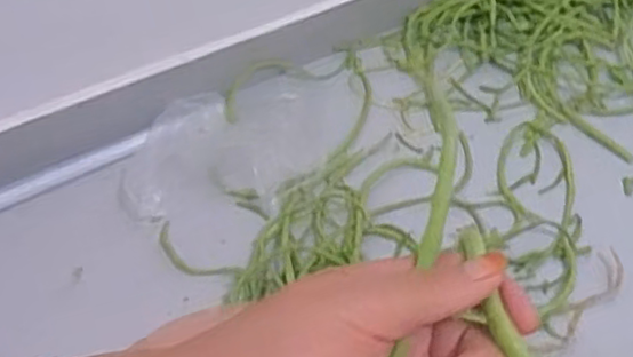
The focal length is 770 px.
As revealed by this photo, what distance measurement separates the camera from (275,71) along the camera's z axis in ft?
3.673

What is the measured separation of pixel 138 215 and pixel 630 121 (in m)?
0.696

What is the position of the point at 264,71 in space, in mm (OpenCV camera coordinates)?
(-73, -154, 1111)

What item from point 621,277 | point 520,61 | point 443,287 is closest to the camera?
point 443,287

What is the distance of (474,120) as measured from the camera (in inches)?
42.98

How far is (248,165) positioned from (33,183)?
0.270 meters

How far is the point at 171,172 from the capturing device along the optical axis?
1.027m

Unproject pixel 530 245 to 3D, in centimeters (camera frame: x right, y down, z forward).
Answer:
(27.0, 8.5, 94.9)

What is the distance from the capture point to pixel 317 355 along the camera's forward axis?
0.819ft

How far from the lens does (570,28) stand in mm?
1159

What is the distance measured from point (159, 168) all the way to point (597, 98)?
632mm

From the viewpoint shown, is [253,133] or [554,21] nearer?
[253,133]

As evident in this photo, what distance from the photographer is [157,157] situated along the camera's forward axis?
1.047m

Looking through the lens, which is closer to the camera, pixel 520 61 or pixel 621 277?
pixel 621 277

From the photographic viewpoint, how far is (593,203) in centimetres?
101.1

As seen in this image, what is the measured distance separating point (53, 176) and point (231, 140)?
0.748 feet

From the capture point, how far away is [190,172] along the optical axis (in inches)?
40.21

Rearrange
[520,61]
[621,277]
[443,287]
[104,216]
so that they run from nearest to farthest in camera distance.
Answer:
[443,287]
[621,277]
[104,216]
[520,61]

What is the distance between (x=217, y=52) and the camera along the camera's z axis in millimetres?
1061

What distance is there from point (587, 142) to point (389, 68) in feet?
1.017

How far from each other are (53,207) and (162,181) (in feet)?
0.467

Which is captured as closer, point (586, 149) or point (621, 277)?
point (621, 277)

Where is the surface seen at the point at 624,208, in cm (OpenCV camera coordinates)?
(41.7, 4.2, 100.5)
